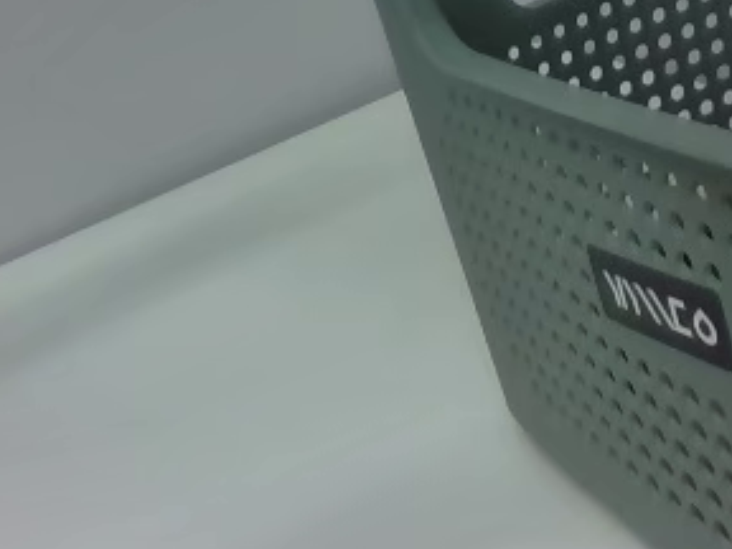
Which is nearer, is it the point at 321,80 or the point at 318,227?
the point at 318,227

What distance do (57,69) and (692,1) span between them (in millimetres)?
423

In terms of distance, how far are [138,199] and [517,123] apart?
52.9cm

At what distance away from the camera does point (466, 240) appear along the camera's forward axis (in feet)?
1.634

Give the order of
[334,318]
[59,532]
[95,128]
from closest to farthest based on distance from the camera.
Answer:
[59,532] < [334,318] < [95,128]

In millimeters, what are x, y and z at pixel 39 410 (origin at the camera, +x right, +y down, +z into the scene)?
(-144, 60, 679)

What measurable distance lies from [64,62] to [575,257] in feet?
1.709

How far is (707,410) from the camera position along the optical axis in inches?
15.13

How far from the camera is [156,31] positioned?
88.6 cm

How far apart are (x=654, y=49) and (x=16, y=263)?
0.420 m

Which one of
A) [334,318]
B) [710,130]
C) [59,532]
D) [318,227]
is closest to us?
[710,130]

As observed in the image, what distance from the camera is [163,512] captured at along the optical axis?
0.571m

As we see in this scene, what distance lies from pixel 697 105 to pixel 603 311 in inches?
7.48

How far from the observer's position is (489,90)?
40.3cm

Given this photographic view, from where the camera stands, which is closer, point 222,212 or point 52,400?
point 52,400

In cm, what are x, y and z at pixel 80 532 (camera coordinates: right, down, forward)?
(-10.7, 9.6, 57.7)

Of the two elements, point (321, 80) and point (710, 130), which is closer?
point (710, 130)

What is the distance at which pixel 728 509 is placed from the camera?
39.9 centimetres

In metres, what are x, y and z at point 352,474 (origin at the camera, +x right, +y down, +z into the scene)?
(-0.005, 0.072, 0.557)

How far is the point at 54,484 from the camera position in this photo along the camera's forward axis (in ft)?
2.020

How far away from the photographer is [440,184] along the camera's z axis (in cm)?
50.0

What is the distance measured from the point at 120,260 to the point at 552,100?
0.468 m

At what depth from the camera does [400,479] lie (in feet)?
1.786
